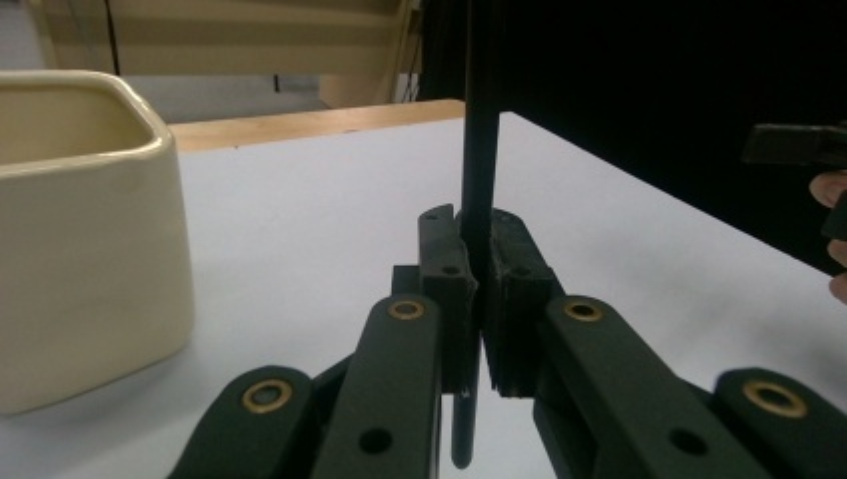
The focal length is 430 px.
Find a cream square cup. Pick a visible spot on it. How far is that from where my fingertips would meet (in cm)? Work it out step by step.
Where the fingertips would meet: pixel (462, 264), depth ≈ 11.2 cm
Cream square cup: pixel (94, 262), depth ≈ 14.7 cm
Ahead = object depth − fingertip depth = 14.7 − 11.2 = 3.5 cm
Right of the fingertips ≈ -12.3 cm
Down from the fingertips ≈ 0.2 cm
Total distance = √(ahead² + right² + down²) = √(3.5² + (-12.3)² + 0.2²) = 12.8 cm
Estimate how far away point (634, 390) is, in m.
0.06
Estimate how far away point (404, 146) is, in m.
0.45
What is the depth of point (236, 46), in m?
1.44
